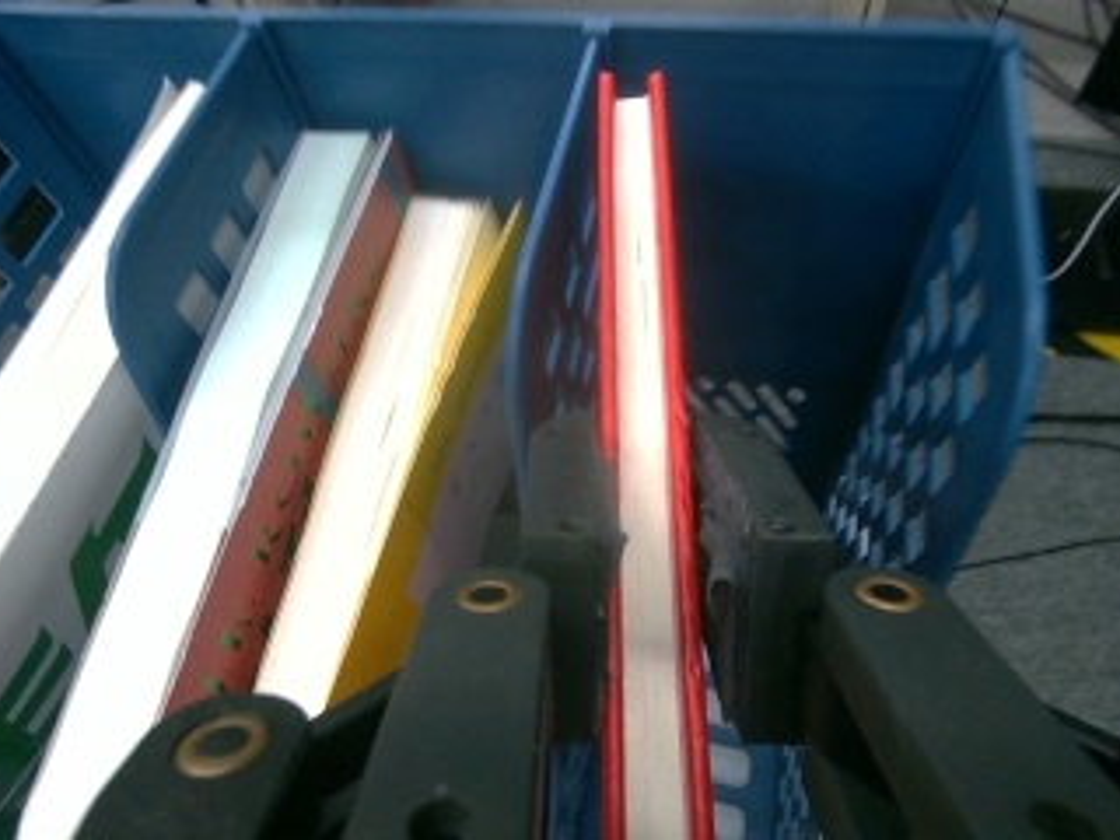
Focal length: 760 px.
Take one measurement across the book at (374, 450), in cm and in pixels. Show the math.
True span ≈ 2.6 cm
Edges: (335, 438), (442, 471)
Span in the image = √((442 − 335)² + (471 − 438)²) = 112 px
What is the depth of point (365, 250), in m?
0.188
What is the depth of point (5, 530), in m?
0.136
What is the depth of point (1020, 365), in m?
0.118
